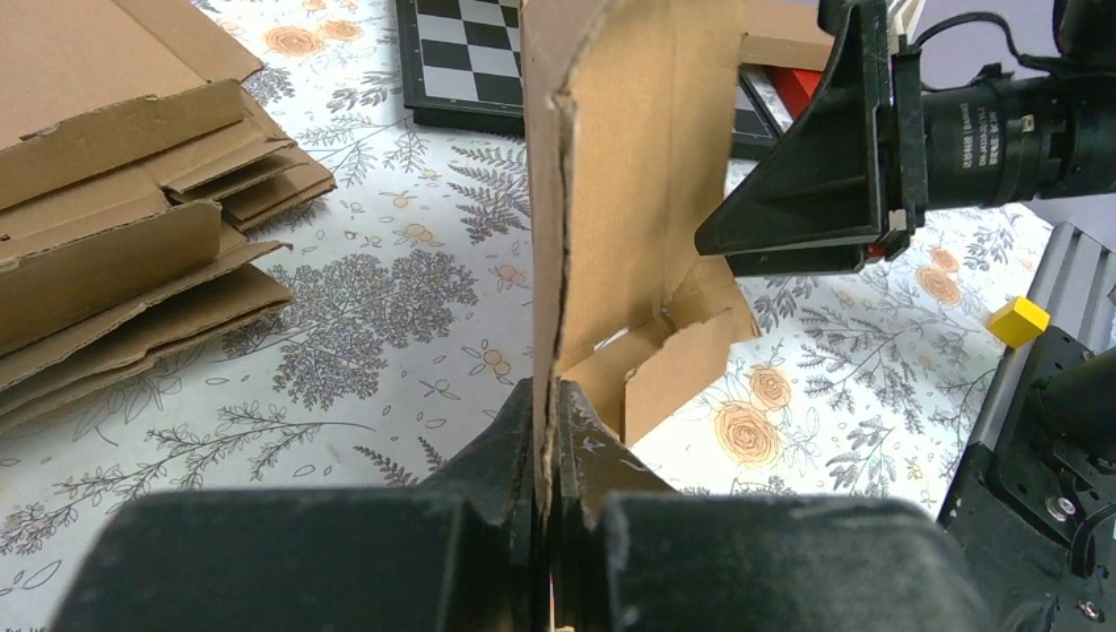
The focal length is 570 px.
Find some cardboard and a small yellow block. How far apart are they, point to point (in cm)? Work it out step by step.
Cardboard: at (629, 102), depth: about 24.1 cm
Small yellow block: at (1020, 319), depth: about 41.8 cm
Offset in the image plane: about 32.7 cm
Depth offset = 41.8 - 24.1 = 17.7 cm
Distance = sqrt(offset in the image plane^2 + depth offset^2) = sqrt(32.7^2 + 17.7^2) = 37.2 cm
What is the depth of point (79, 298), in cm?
20.5
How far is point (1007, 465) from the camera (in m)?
0.34
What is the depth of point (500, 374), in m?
0.29
